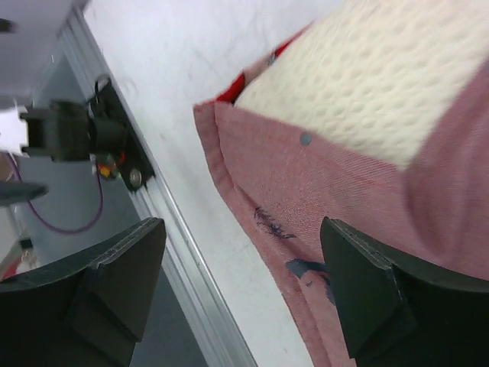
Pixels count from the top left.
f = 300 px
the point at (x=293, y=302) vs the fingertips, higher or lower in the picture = lower
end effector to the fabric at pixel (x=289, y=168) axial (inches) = 4
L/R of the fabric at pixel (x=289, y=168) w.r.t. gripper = right
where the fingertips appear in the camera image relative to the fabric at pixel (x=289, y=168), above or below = below
